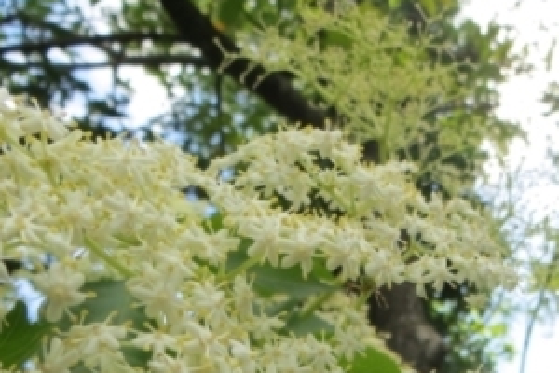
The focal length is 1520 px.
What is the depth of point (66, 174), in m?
0.420
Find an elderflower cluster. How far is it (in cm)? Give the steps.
Pixel: (384, 84)
Endpoints: (271, 27), (502, 140)
Size in the image = sqrt((502 - 271)^2 + (140 - 27)^2) = 257 px
Real size ≈ 11.1 cm
Distance from the camera = focal length * real size / size in the image = 1520 * 11.1 / 257 = 65.6 cm
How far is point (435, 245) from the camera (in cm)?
47.5
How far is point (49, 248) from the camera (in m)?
0.396
